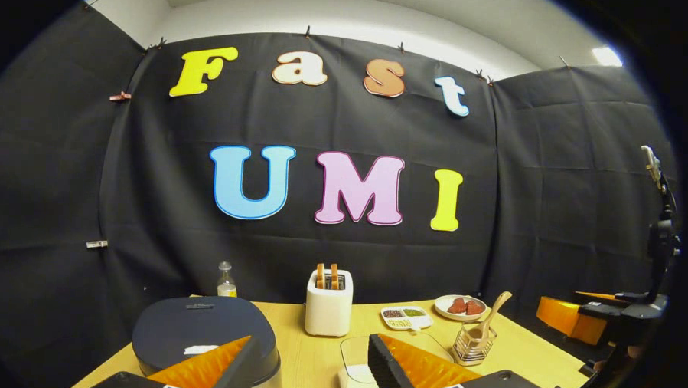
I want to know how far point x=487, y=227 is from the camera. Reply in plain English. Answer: The camera is 1.020 m from point x=487, y=227.
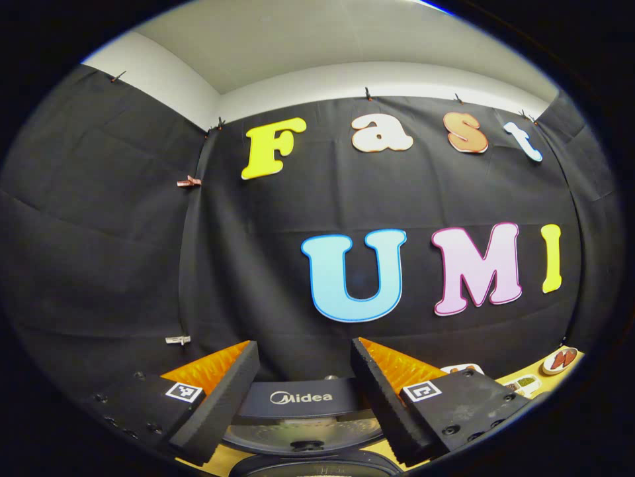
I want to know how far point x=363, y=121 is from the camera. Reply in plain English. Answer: The camera is 0.753 m from point x=363, y=121.
